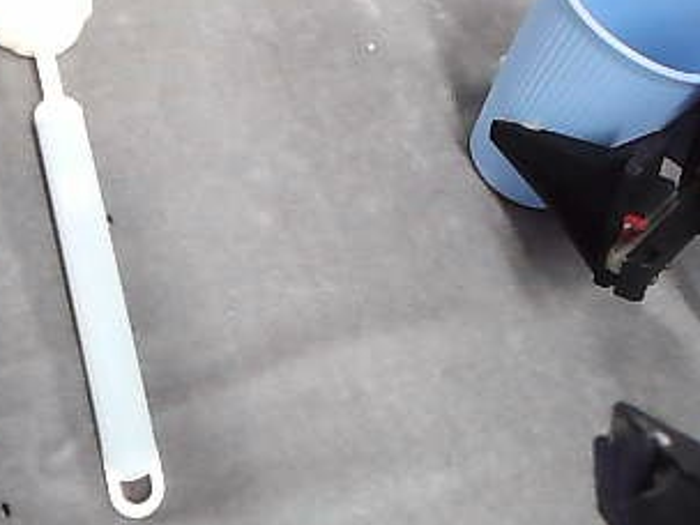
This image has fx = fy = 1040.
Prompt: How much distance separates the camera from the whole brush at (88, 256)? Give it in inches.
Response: The camera sees the whole brush at (88, 256) at a depth of 15.1 in.

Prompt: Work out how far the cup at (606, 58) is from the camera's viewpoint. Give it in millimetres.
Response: Seen from the camera, the cup at (606, 58) lies at a depth of 389 mm.

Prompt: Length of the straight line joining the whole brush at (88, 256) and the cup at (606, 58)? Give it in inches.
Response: Straight-line distance, the whole brush at (88, 256) to the cup at (606, 58): 8.1 in.

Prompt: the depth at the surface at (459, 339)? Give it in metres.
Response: The estimated depth of the surface at (459, 339) from the camera is 0.440 m.

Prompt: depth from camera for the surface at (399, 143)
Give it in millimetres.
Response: The distance from the camera to the surface at (399, 143) is 485 mm.

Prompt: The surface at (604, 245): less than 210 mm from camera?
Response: Nope

